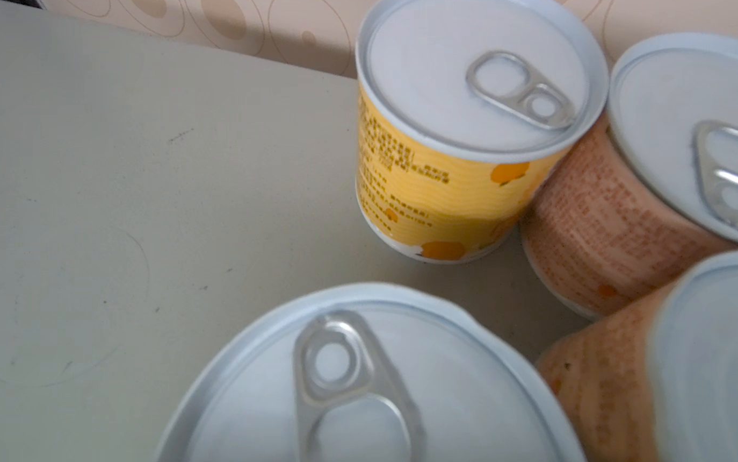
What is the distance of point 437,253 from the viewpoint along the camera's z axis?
0.139 m

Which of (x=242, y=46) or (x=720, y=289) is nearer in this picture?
(x=720, y=289)

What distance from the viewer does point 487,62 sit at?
113 millimetres

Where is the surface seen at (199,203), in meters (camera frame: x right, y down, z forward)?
(-0.072, -0.010, 0.153)

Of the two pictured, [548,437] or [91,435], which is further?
[91,435]

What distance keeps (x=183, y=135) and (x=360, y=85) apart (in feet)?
0.344

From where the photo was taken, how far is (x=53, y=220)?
146 millimetres

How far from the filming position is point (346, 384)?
2.58 inches

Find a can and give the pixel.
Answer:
[365,436]

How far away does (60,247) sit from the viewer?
140mm

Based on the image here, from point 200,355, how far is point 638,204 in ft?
0.464

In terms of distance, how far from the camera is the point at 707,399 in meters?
0.067

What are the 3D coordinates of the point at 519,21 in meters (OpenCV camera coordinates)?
(0.048, -0.063, 0.121)

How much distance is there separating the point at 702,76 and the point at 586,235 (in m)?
0.055

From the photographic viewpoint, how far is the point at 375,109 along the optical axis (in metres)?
0.104

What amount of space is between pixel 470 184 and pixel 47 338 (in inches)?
5.92

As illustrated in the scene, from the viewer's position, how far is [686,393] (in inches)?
2.64

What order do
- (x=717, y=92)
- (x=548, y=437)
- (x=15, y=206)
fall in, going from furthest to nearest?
(x=15, y=206) → (x=717, y=92) → (x=548, y=437)
